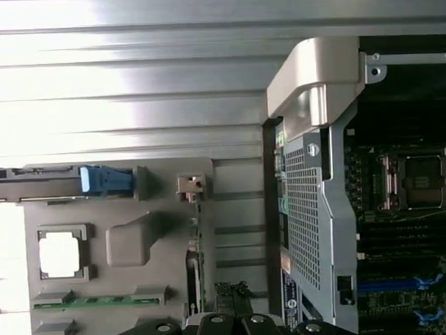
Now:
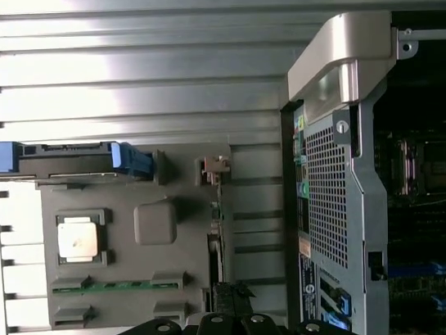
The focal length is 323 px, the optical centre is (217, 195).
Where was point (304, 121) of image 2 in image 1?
[283, 138]
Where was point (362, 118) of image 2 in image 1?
[333, 141]
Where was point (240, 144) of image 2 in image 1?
[223, 158]
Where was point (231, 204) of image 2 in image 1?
[212, 219]
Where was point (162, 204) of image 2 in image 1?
[135, 225]
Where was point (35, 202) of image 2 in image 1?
[17, 217]
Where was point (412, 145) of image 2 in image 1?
[393, 160]
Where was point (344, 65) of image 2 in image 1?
[314, 89]
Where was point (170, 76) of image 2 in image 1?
[153, 91]
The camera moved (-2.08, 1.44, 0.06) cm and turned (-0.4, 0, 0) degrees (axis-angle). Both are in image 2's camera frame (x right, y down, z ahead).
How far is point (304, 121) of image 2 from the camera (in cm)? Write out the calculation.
Match in image 1: (283, 138)
Lens distortion: small
With the camera's turn undone = (283, 138) rotated by (0.4, 0, 0) degrees = (283, 136)
Parallax in x = 283 - 304 = -21 px
Pixels from centre = 283 - 217 = 66 px
Depth = (focal length * move right - pixels from centre * move ahead) / parallax = (323 * (-2.08) - 66 * 0.06) / (-21) = (-671.84 - 3.96) / (-21) = -675.8 / (-21) = 32.2 cm
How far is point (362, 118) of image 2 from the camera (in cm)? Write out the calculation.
Match in image 1: (333, 141)
Lens distortion: small
With the camera's turn undone = (333, 141) rotated by (0.4, 0, 0) degrees = (333, 139)
Parallax in x = 333 - 362 = -29 px
Pixels from centre = 333 - 217 = 116 px
Depth = (focal length * move right - pixels from centre * move ahead) / parallax = (323 * (-2.08) - 116 * 0.06) / (-29) = (-671.84 - 6.96) / (-29) = -678.8 / (-29) = 23.4 cm
